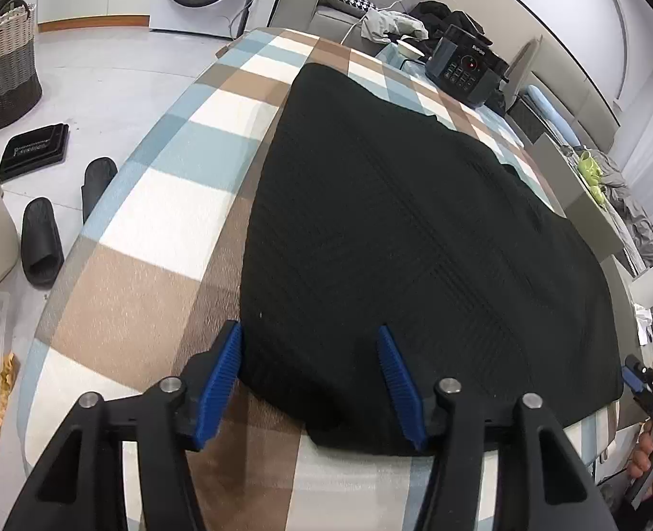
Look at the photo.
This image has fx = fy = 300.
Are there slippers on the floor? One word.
Yes

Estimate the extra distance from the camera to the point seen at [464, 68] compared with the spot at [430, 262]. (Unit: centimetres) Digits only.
55.9

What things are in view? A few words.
Black cloth, checked tablecloth, grippers, slippers, woven basket, bed, scale-like black device

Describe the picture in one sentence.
Black grippers with blue pads reach toward a folded black cloth on a table with a checked cover, with slippers on the floor and a bed in the background.

